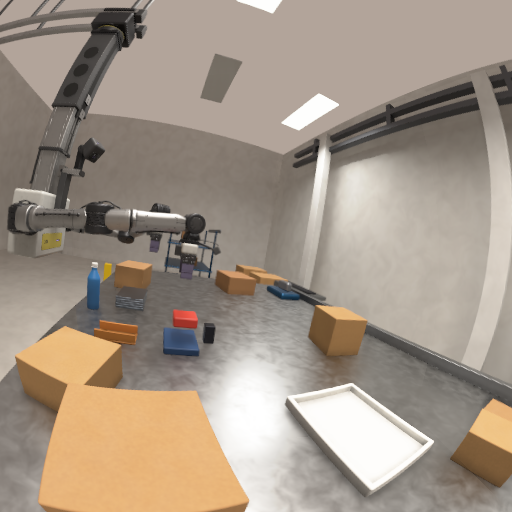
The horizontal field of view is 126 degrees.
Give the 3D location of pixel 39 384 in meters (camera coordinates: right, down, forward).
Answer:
(-0.462, 0.274, 0.287)

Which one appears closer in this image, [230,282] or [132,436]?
[132,436]

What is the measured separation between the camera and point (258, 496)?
255 millimetres

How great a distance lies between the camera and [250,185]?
7.46m

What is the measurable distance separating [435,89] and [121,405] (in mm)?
4851

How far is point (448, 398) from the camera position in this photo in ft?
1.80

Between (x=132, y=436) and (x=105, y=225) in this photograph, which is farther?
(x=105, y=225)

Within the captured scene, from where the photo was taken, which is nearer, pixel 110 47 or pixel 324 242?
pixel 110 47

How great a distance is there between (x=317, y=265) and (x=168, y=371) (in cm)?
486.2

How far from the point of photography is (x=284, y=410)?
54.0cm

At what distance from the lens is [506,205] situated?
131.0 centimetres

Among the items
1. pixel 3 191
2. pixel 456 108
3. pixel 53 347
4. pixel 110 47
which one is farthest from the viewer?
pixel 3 191

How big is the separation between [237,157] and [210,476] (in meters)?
7.86

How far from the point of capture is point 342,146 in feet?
13.59

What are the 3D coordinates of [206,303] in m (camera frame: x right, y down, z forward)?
(-0.317, 0.305, 1.452)

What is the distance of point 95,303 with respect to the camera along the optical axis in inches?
35.33

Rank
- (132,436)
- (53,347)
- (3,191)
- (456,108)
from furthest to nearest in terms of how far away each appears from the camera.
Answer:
(3,191) → (456,108) → (53,347) → (132,436)

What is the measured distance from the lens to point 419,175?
2.88 m

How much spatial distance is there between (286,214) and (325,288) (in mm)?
2962

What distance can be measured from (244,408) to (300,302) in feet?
4.92

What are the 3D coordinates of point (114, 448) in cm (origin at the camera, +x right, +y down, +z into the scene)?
(-13.5, 18.3, 13.8)

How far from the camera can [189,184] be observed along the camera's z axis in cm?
676.1

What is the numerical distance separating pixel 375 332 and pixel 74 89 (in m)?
2.08
